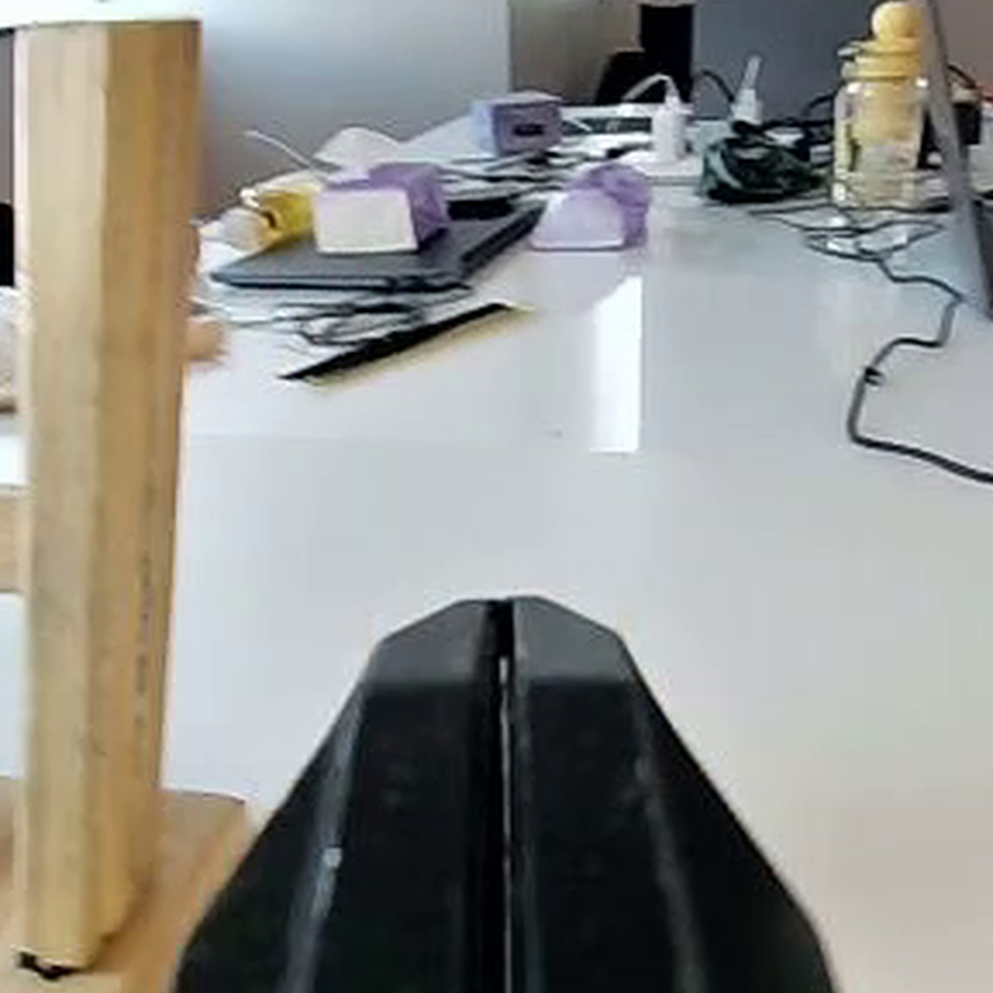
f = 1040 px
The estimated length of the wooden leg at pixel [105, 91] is twenty centimetres.
